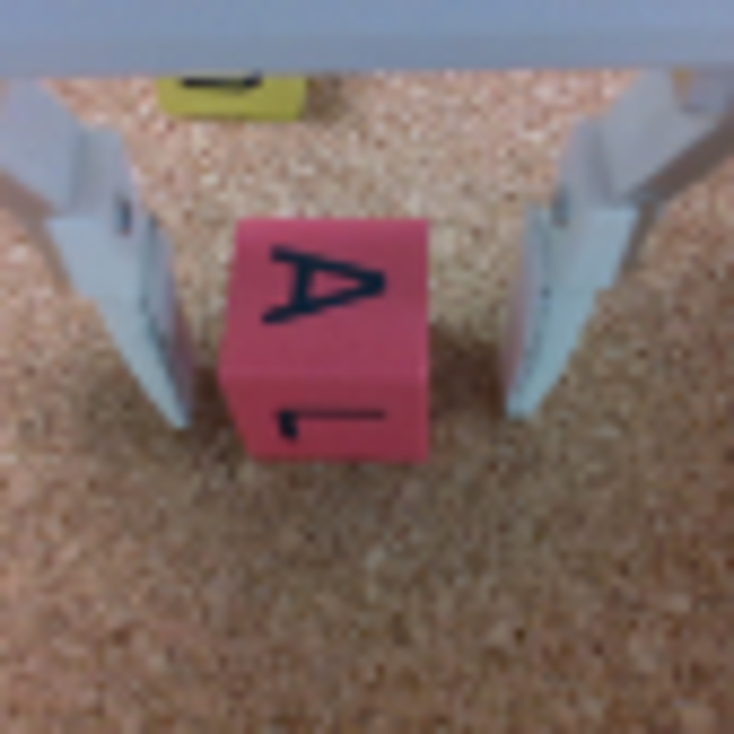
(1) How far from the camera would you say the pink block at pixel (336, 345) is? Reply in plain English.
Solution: 16.0 cm from the camera.
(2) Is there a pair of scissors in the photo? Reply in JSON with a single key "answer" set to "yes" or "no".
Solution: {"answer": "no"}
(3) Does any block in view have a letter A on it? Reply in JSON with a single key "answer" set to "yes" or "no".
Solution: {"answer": "yes"}
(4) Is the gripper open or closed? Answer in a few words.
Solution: The gripper is open.
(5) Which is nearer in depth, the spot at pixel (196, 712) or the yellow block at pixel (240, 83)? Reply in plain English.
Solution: The spot at pixel (196, 712), it seems.
